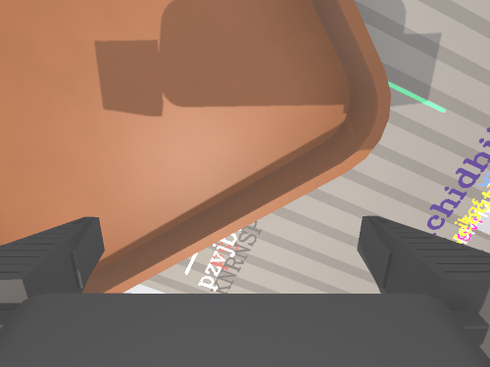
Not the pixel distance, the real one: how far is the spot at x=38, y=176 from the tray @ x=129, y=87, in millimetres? 98 millimeters.
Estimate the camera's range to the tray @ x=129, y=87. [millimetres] 211 millimeters.
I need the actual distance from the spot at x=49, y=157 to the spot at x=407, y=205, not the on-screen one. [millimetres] 272 millimeters.
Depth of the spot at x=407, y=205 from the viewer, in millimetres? 262 millimeters.
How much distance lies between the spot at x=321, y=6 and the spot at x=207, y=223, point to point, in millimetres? 155 millimeters.
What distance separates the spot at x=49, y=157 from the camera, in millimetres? 226 millimeters.
